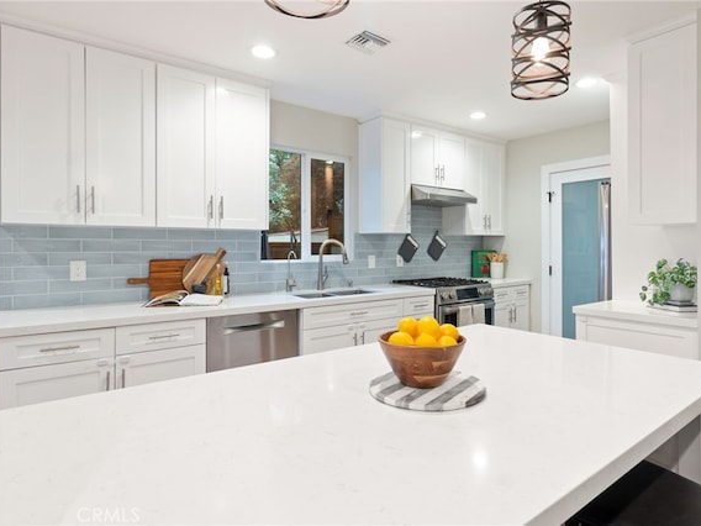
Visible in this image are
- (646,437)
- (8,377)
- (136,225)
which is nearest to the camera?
(646,437)

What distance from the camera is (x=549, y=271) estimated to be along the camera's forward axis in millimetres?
4463

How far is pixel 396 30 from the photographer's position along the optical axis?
7.89 ft

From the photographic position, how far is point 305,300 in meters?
2.96

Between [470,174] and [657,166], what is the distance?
220 cm

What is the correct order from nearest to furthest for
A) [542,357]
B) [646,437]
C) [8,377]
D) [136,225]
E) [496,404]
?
[646,437]
[496,404]
[542,357]
[8,377]
[136,225]

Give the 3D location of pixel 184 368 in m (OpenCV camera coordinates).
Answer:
(-0.93, 0.59, 2.50)

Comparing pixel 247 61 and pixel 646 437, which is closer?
pixel 646 437

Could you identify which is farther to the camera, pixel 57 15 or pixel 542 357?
pixel 57 15

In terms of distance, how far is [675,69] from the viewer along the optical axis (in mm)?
2289

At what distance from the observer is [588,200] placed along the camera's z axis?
4.11m

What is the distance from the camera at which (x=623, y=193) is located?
2844 millimetres

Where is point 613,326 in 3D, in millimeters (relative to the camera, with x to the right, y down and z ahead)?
(1532, 370, 2508)

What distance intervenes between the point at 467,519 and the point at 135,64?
2891 mm

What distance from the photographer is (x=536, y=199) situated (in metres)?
4.57

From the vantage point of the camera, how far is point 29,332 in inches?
82.4

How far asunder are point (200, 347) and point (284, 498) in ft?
6.60

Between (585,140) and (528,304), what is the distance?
5.64 feet

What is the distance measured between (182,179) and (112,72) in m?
0.69

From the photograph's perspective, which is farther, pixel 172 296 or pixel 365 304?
pixel 365 304

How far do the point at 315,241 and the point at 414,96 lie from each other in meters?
1.45

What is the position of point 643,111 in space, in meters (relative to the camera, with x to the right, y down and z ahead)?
(1.64, -0.85, 2.41)

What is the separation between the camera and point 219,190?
116 inches
